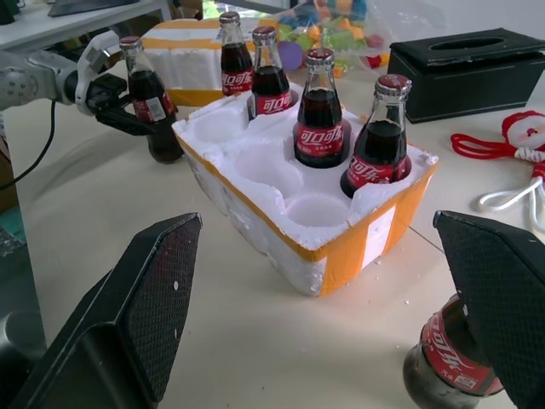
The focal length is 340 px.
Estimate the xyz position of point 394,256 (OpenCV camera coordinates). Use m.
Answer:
(0.136, 0.057, 0.363)

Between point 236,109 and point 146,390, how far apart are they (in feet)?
1.250

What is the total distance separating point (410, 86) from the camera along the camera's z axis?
26.4 cm

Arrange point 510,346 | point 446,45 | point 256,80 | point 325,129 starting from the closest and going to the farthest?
point 510,346, point 325,129, point 256,80, point 446,45

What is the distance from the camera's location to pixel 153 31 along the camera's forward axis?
63.4 centimetres

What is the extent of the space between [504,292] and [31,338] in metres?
0.555

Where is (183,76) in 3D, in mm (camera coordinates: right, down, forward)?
(-143, -214, 559)

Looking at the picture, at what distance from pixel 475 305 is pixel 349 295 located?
0.267m

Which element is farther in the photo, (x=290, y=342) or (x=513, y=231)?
(x=290, y=342)

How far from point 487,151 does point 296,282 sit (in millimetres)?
342

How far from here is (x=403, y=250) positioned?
0.367 m

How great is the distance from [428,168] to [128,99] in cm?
38.9

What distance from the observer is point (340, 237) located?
0.268 m

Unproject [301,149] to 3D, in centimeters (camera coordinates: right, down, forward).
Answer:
(3.5, -5.9, 36.3)

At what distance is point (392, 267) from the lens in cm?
35.4

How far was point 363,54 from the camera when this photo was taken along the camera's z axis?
62.2 centimetres

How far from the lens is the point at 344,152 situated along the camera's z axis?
366 millimetres

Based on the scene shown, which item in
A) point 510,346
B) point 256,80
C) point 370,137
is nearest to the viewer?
point 510,346

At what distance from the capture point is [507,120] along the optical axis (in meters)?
0.475

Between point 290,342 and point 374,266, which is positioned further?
point 374,266

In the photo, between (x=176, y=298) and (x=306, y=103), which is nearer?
(x=176, y=298)

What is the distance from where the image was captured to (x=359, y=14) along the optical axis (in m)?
0.670

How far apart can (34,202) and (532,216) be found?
2.113 feet
